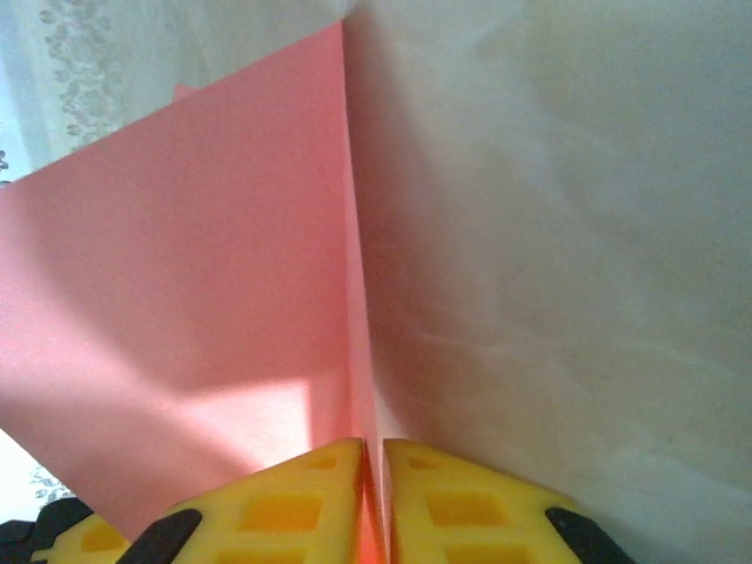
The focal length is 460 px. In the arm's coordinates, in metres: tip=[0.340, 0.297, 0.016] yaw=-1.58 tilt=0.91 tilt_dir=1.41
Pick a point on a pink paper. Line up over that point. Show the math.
Pink paper: at (183, 329)
Spot straight below the gripper: (379, 461)
Error right in the image ≈ -0.043 m
Error up in the image ≈ 0.020 m
Image right, in the arm's axes = (cos(yaw), sin(yaw)) = (cos(-1.58), sin(-1.58)) = (-0.009, -1.000)
Image up, in the arm's axes = (-sin(yaw), cos(yaw)) = (1.000, -0.009)
Move = error right × image right + error up × image up = -0.043 × (-0.009, -1.000) + 0.020 × (1.000, -0.009) = (0.020, 0.043) m
Goal = tip + move = (0.340, 0.297) + (0.020, 0.043) = (0.360, 0.340) m
Distance to move = √(0.020² + 0.043²) = 0.047 m
Lined up to begin with (within 0.02 m)? 0.047 ≥ 0.02, so no
